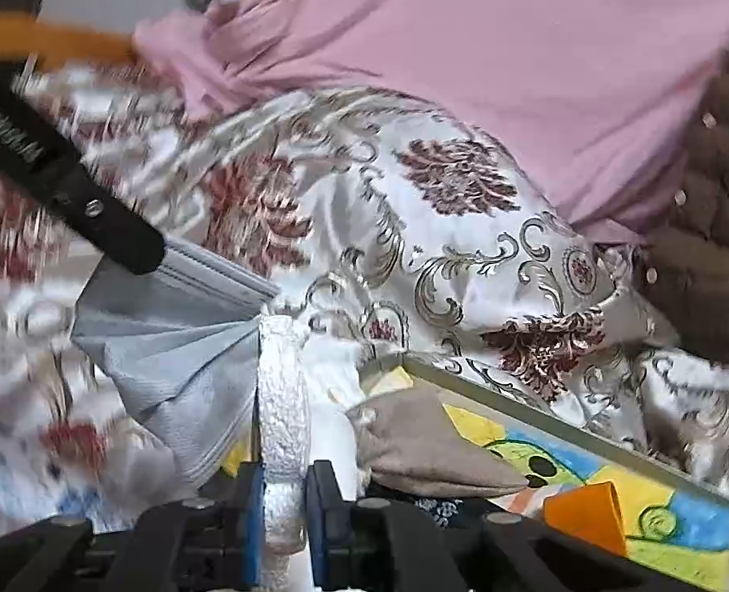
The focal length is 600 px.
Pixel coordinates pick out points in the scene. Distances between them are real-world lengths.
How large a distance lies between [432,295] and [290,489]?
60.6cm

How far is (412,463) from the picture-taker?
36.3 cm

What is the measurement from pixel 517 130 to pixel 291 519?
1.107 m

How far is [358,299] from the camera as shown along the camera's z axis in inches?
27.60

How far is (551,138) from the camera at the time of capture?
111.3 cm

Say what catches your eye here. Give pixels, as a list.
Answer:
- tray (658,509)
- grey cloth (171,358)
- white fluffy cloth (283,382)

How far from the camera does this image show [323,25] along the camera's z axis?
43.94 inches

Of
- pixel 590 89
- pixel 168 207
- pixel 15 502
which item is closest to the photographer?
pixel 15 502

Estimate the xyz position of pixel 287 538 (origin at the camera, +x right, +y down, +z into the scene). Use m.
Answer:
(-0.016, 0.052, 0.121)

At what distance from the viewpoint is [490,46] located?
1.105 meters

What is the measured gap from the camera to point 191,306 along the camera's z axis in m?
0.253

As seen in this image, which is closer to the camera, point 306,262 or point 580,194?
point 306,262

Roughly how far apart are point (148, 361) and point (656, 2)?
1252 millimetres

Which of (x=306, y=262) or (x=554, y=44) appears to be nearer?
(x=306, y=262)

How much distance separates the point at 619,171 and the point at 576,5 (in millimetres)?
353

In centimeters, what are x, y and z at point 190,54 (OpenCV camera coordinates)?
(-30.5, -45.0, 100.5)

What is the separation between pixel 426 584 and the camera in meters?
0.070

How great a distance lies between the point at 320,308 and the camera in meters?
0.686
